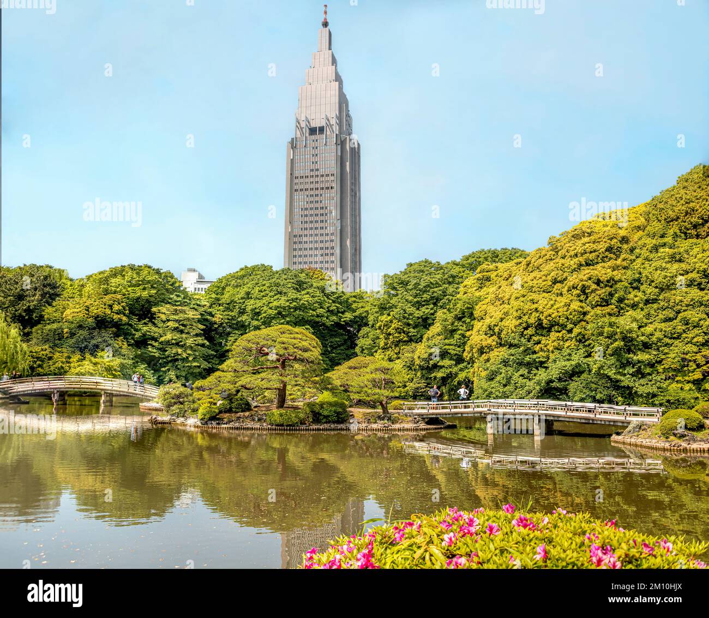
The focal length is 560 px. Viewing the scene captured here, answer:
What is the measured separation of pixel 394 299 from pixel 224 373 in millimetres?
14017

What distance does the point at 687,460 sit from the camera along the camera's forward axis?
2134 centimetres

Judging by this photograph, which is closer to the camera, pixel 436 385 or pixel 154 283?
pixel 436 385

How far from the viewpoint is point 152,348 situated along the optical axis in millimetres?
41062

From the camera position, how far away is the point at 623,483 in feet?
55.7

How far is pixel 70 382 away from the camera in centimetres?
3566

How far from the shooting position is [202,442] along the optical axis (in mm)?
25531

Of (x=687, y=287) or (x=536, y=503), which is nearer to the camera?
(x=536, y=503)

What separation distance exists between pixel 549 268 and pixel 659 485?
597 inches

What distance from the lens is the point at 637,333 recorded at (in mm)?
25562

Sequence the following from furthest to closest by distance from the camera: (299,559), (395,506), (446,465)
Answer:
1. (446,465)
2. (395,506)
3. (299,559)

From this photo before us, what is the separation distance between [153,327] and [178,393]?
11.4m

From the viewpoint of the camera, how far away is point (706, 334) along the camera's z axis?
2431cm

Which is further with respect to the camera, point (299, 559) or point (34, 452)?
point (34, 452)

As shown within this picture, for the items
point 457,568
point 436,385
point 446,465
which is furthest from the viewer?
point 436,385

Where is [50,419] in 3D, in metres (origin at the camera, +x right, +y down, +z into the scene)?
(-16.84, 6.11, 31.03)

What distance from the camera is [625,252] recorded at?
2891 centimetres

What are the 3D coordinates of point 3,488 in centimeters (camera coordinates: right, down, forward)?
(-970, 496, 1545)

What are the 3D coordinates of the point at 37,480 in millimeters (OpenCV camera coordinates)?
(-9341, 5060, 16469)

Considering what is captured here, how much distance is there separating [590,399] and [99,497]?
71.9ft

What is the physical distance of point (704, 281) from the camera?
25.3m

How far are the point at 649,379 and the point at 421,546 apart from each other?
24.2 meters
